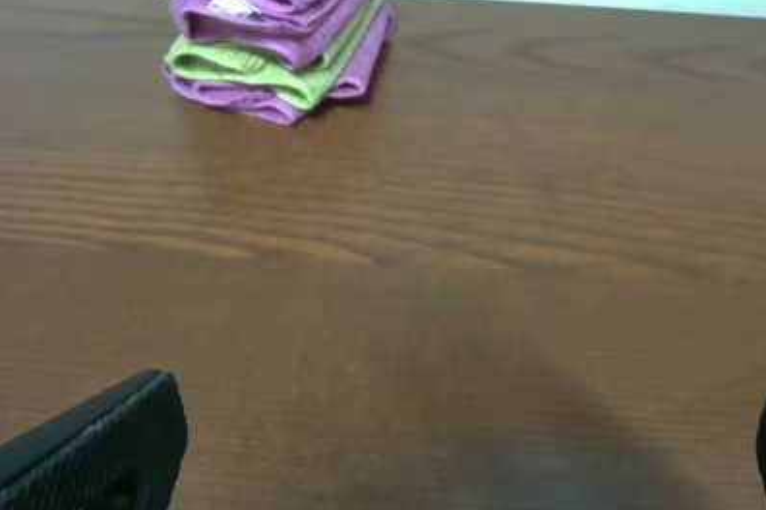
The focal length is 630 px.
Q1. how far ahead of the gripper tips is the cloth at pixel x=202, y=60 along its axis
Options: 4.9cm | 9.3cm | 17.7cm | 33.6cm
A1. 33.6cm

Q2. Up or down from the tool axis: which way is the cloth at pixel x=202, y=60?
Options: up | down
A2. down

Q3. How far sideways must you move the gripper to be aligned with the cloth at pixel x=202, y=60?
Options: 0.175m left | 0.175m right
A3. 0.175m left

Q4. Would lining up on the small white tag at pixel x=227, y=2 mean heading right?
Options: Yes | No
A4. No

